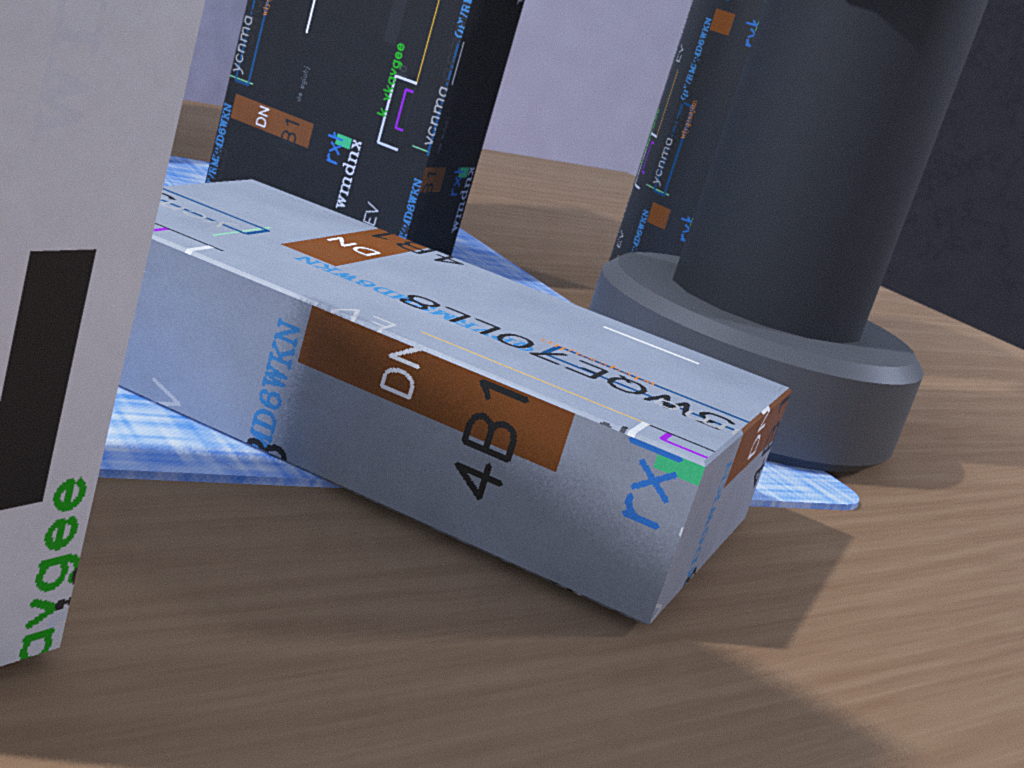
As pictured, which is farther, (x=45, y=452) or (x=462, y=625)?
(x=462, y=625)

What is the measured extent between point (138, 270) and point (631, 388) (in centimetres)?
14.1

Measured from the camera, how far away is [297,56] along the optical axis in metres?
0.523

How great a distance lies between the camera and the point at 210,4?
3.786 metres

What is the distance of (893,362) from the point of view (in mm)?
447

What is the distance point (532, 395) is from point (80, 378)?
4.46 inches

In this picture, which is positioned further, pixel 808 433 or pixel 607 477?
pixel 808 433

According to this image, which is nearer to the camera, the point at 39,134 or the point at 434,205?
the point at 39,134

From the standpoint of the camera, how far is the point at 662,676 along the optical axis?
0.935 ft

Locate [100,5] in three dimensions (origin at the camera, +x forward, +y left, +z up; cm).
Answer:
(18.4, 5.2, 4.8)

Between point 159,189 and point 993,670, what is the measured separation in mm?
228

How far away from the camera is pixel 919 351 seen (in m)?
0.674

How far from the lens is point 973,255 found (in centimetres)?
351.0

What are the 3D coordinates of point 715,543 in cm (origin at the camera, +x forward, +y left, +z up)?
(34.4, -4.8, -3.8)

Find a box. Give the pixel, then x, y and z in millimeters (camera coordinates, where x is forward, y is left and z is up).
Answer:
(449, 392), at (307, 13, -2)

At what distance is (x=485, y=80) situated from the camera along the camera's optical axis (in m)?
0.518

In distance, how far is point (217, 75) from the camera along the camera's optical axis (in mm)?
3909

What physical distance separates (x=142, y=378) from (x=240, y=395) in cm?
2.6
